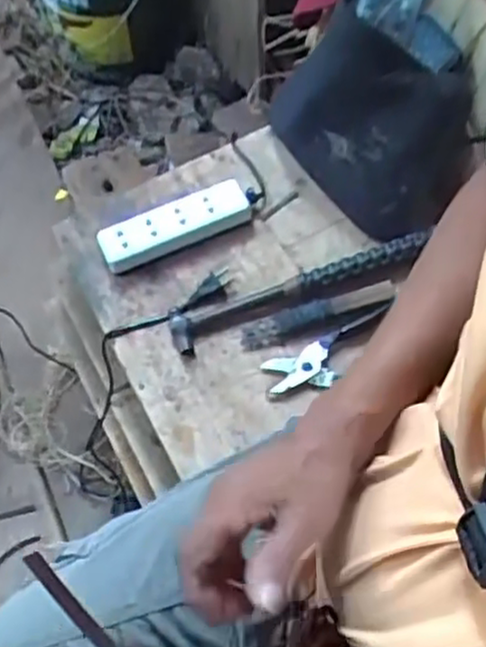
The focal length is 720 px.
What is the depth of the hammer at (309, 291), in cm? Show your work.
Opposite edges: (172, 339), (419, 251)
Real size across the line of sight: about 27.9 cm
Apparent size = sqrt((419 - 172)^2 + (339 - 251)^2) = 262 px
Depth = focal length * real size / apparent size = 720 * 27.9 / 262 = 76.7 cm
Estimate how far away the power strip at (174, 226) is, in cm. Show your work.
Opposite edges: (103, 255), (247, 196)
Real size across the line of sight: about 17.3 cm
Apparent size = sqrt((247 - 103)^2 + (255 - 196)^2) = 156 px
Depth = focal length * real size / apparent size = 720 * 17.3 / 156 = 79.8 cm
